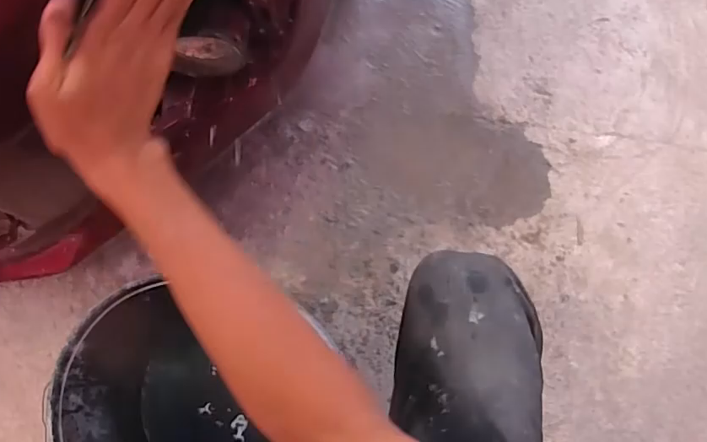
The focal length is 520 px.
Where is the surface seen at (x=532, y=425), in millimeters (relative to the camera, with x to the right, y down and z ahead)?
(173, 188, 444)

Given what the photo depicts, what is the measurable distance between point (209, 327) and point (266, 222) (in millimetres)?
478

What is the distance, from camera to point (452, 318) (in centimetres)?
46.6

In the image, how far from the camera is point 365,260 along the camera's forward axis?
786mm

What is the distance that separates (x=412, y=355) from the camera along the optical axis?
1.578ft

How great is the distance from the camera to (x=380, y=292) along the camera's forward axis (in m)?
0.768

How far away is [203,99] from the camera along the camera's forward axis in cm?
52.7

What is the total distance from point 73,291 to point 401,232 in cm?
54.8

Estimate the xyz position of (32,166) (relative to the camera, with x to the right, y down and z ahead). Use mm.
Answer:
(-321, -62, 453)

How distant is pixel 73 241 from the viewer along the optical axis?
22.17 inches

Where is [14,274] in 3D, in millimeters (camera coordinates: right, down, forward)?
(-462, 65, 602)

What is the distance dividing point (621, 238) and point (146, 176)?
74.7cm

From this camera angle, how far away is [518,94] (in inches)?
33.42

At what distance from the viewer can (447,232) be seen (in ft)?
2.619

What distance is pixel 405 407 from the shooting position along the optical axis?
47.1 centimetres

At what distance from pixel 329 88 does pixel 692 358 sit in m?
0.780
